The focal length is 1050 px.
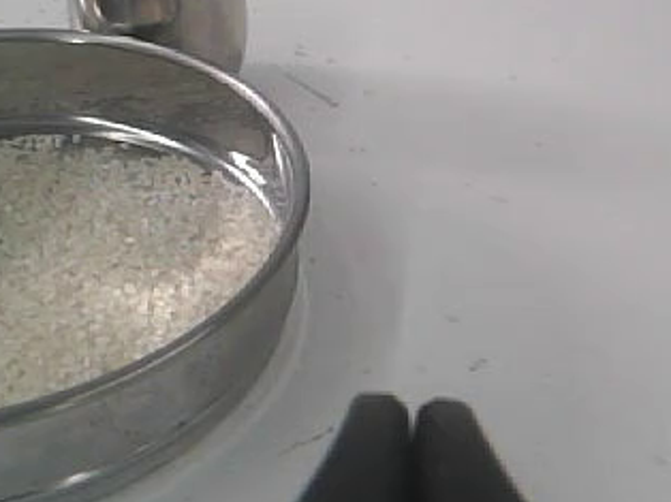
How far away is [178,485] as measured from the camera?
31.8cm

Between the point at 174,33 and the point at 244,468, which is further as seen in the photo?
the point at 174,33

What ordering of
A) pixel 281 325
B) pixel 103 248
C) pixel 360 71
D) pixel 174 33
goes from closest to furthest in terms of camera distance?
pixel 281 325
pixel 103 248
pixel 174 33
pixel 360 71

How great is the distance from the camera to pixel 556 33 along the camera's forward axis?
0.558m

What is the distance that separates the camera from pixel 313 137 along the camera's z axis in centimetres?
47.0

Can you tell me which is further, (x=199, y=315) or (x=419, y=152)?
(x=419, y=152)

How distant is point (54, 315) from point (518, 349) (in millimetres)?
157

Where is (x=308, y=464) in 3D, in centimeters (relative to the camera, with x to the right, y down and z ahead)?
(-0.8, 6.4, 32.4)

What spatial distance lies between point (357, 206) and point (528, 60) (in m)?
0.159

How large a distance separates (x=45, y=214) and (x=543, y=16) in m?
0.303

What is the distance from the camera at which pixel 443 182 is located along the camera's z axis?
443mm

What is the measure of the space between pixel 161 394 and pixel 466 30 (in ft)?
1.066

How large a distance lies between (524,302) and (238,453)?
0.122 metres

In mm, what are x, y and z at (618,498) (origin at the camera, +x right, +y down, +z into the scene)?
(85, 74, 315)

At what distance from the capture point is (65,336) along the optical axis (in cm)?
35.4

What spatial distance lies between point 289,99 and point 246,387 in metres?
0.193

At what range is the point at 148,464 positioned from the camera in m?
0.316

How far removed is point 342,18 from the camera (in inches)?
22.22

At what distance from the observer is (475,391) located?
0.349m

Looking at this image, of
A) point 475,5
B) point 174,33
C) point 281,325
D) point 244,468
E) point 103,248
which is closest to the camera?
point 244,468

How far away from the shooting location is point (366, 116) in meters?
0.485

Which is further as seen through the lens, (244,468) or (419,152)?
(419,152)

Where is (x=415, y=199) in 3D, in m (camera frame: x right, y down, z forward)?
(0.033, -0.021, 0.433)
